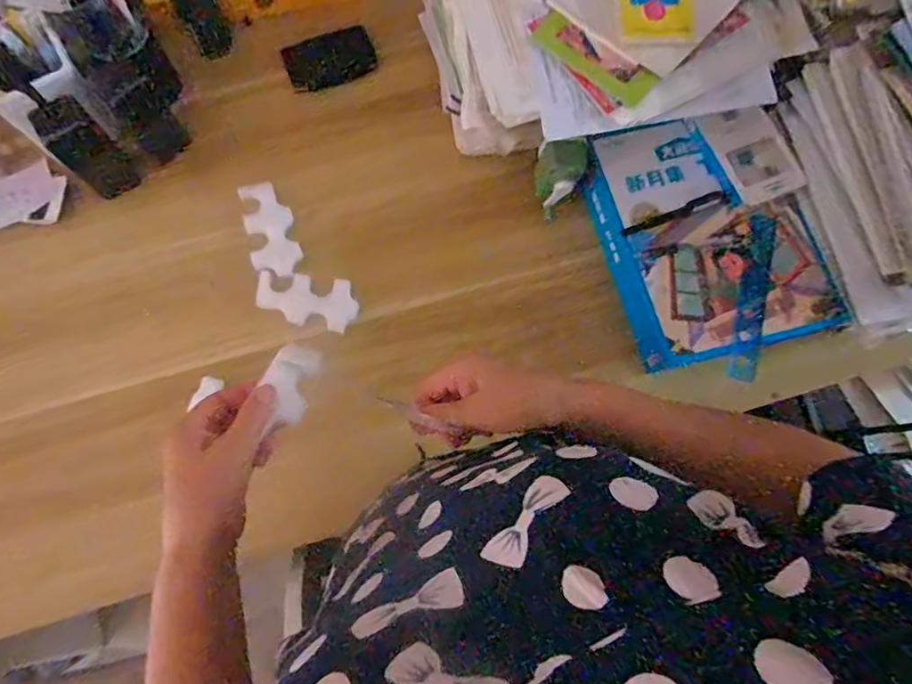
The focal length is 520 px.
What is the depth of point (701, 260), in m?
0.62
